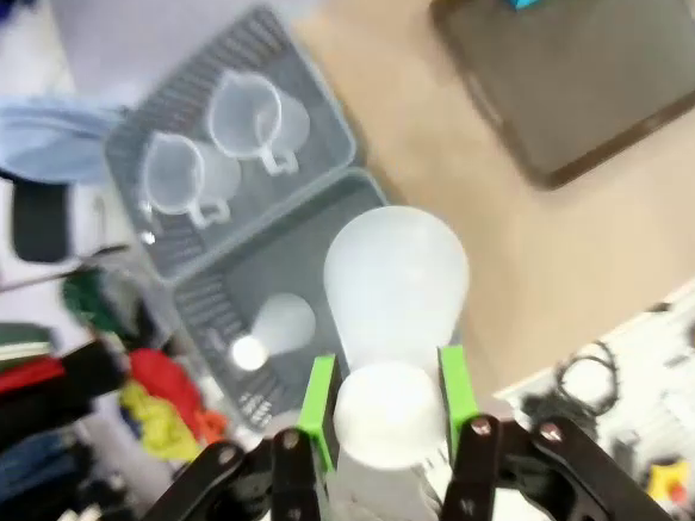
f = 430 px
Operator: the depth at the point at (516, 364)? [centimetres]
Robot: 56.0 cm
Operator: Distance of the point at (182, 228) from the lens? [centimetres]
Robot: 60.7 cm
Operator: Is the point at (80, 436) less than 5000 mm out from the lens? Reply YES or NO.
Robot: YES
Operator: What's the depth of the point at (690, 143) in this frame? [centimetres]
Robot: 44.6 cm
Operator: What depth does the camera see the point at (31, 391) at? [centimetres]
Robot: 103.9 cm
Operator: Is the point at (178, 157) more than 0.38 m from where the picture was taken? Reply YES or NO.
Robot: YES
